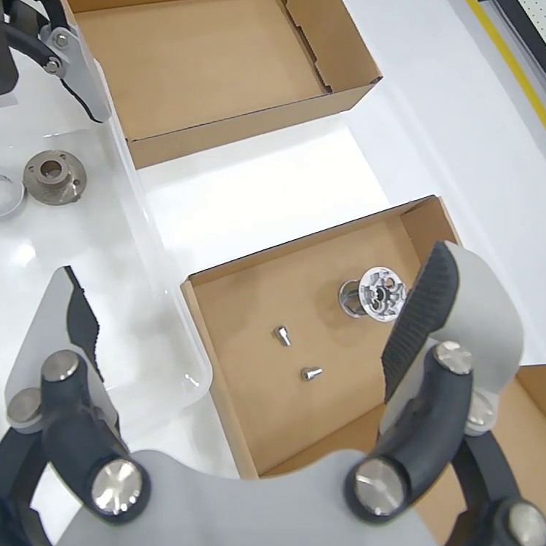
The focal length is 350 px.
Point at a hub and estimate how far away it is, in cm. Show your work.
Pixel: (54, 178)
Edge pixels: (54, 150), (54, 205)
Span in the image = 205 - 150 = 55 px
Actual span ~ 5.3 cm
Depth = focal length * actual span / span in the image = 350 * 5.3 / 55 = 33.7 cm
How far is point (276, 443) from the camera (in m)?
0.352
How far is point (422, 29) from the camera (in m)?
1.499
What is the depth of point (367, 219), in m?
0.402
